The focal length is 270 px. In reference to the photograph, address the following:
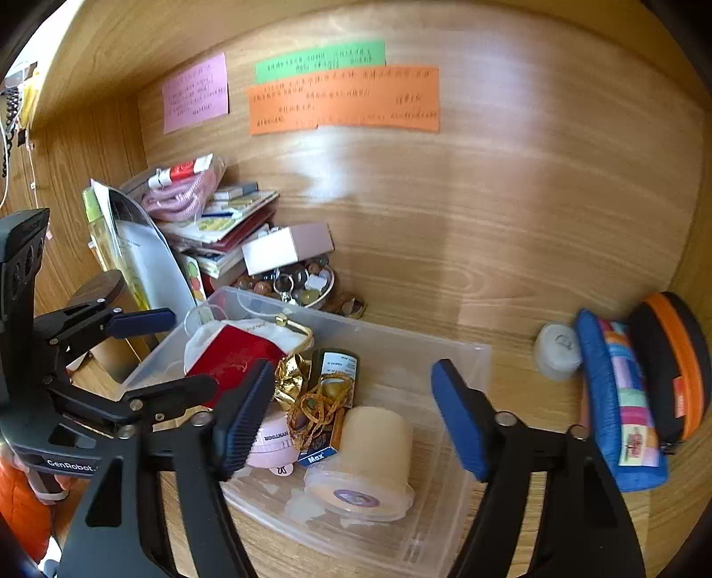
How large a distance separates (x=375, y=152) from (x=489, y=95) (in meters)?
0.12

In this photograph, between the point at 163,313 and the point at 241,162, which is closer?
the point at 163,313

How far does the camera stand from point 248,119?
25.4 centimetres

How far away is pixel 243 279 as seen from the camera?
29.6cm

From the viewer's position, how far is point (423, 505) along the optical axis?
15.6cm

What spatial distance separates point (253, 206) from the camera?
26.4 cm

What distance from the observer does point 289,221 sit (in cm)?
31.9

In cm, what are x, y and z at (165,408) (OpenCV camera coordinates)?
(-8.7, 5.3, 9.9)

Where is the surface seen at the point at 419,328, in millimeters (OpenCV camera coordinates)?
(79, 38, 313)

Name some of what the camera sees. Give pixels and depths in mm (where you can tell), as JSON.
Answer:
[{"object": "blue pencil case", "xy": [619, 400]}, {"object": "orange zip", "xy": [687, 360]}, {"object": "desk", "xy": [558, 404], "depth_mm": 206}, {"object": "clear plastic bin", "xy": [463, 356]}]

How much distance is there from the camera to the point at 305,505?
0.16m

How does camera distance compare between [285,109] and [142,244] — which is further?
[142,244]

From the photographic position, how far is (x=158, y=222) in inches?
10.09

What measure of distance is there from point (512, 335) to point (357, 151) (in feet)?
0.88

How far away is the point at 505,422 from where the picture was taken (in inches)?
2.77

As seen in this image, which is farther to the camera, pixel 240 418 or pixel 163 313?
pixel 163 313

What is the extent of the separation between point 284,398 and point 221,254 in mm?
173

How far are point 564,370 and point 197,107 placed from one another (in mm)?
542
